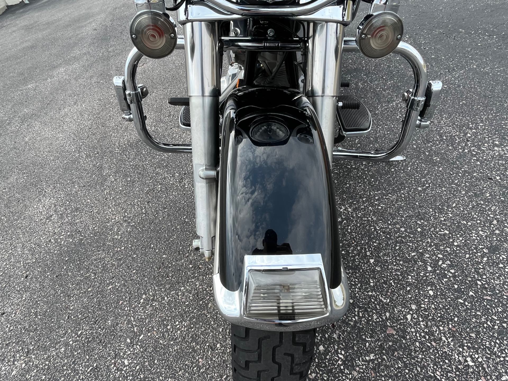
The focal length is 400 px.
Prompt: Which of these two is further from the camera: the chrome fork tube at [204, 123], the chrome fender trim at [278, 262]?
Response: chrome fork tube

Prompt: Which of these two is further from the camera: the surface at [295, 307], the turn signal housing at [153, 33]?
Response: turn signal housing at [153, 33]

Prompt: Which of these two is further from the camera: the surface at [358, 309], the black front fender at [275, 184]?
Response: surface at [358, 309]

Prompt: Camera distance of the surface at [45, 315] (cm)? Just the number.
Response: 110.8

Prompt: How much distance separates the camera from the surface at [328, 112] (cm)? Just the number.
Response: 81.7

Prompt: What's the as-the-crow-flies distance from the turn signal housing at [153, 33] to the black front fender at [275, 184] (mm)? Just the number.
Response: 395

